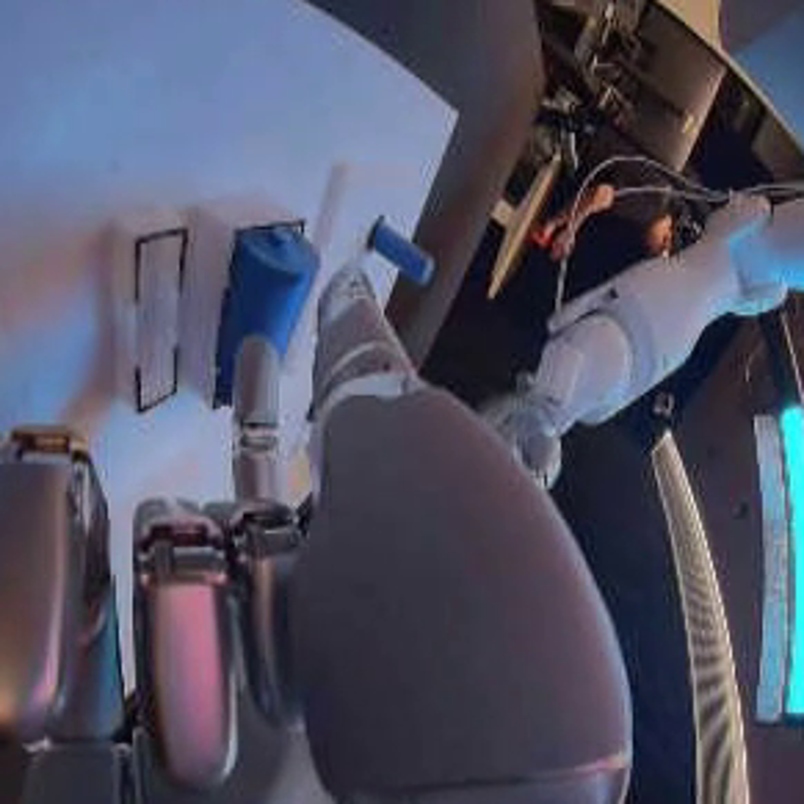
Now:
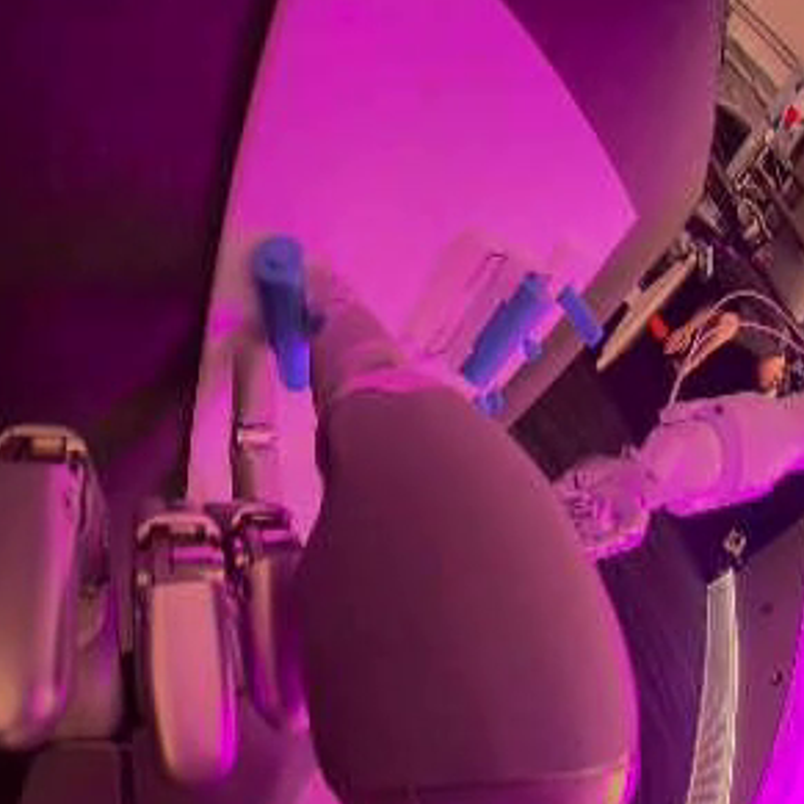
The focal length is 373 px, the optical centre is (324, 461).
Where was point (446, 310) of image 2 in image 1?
[130, 348]
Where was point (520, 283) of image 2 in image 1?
[235, 252]
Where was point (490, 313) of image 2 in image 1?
[216, 314]
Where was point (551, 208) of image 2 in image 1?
[278, 129]
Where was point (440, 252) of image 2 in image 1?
[79, 280]
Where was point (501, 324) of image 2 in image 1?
[234, 322]
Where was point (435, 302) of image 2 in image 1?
[121, 342]
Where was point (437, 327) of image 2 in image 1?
[133, 374]
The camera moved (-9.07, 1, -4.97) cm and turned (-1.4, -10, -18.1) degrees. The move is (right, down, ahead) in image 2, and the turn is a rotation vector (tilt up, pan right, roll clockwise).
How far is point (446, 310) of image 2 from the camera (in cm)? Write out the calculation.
Same point in image 1: (130, 348)
Lens distortion: too large to triangulate
Depth ~ 17.0 cm
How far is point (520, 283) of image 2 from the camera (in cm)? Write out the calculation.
Same point in image 1: (235, 252)
Lens distortion: too large to triangulate
Depth ~ 16.7 cm
